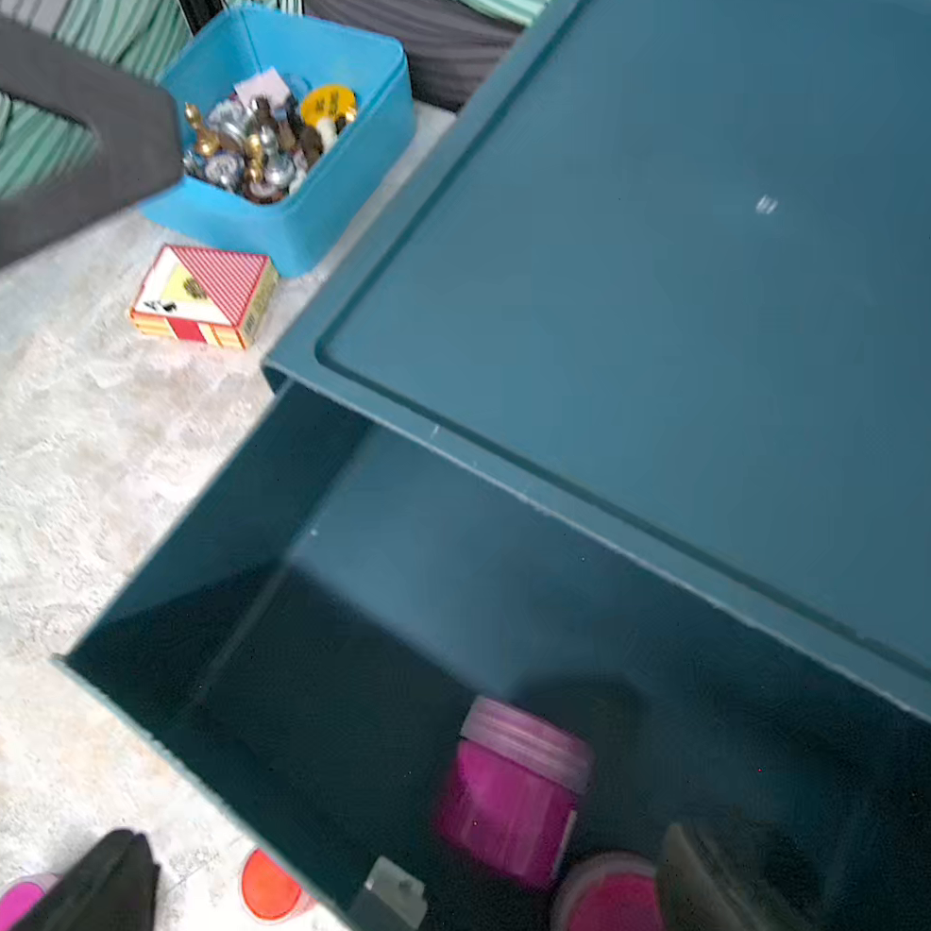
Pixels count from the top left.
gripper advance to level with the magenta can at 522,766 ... 5.9 cm
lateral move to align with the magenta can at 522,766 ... 3.3 cm right
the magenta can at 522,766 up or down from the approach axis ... down
